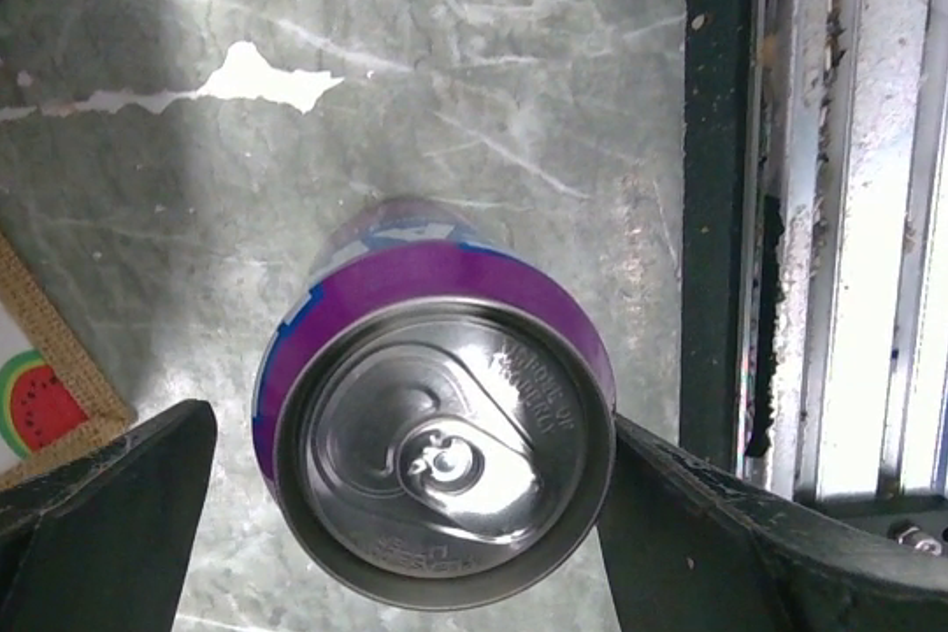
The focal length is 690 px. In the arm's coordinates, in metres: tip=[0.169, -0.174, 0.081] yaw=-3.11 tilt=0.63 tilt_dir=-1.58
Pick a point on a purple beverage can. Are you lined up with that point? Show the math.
Purple beverage can: pixel (432, 422)
Spot straight below the gripper: (411, 424)
Gap right in the picture ≈ 0.004 m
Gap up in the picture ≈ 0.016 m
Picture right, in the arm's axes = (cos(yaw), sin(yaw)) = (cos(-3.11), sin(-3.11)) = (-1.000, -0.032)
Picture up, in the arm's axes = (-sin(yaw), cos(yaw)) = (0.032, -1.000)
Move = gap right * picture right + gap up * picture up = 0.004 * (-1.000, -0.032) + 0.016 * (0.032, -1.000) = (-0.003, -0.016) m
New position = tip + move = (0.169, -0.174) + (-0.003, -0.016) = (0.166, -0.190) m
Distance to move = sqrt((-0.003)^2 + (-0.016)^2) = 0.016 m
Lined up (within 0.02 m)? 0.016 < 0.02, so yes
